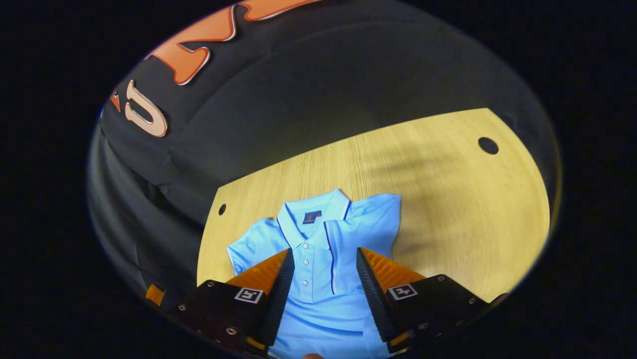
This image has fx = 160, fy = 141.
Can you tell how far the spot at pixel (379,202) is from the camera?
about 0.247 m
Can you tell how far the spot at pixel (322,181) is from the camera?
about 0.340 m
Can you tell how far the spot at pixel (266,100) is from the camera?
about 0.256 m
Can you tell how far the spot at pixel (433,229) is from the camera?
about 0.179 m
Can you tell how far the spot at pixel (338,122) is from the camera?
about 0.322 m
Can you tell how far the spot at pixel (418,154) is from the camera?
about 0.257 m
